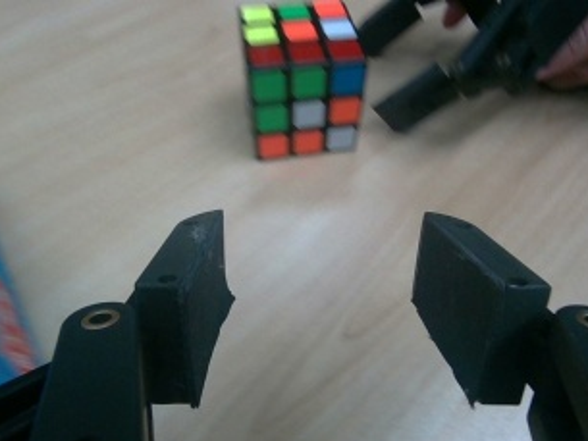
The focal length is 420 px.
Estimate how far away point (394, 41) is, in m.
0.276
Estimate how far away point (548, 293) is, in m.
0.070
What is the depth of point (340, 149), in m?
0.230
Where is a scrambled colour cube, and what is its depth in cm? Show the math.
Pixel: (305, 56)
Opposite edges: (246, 83), (365, 70)
Span in the image = sqrt((365 - 246)^2 + (83 - 70)^2) = 120 px
Actual span ≈ 5.5 cm
Distance from the camera = focal length * actual span / span in the image = 420 * 5.5 / 120 = 19.2 cm
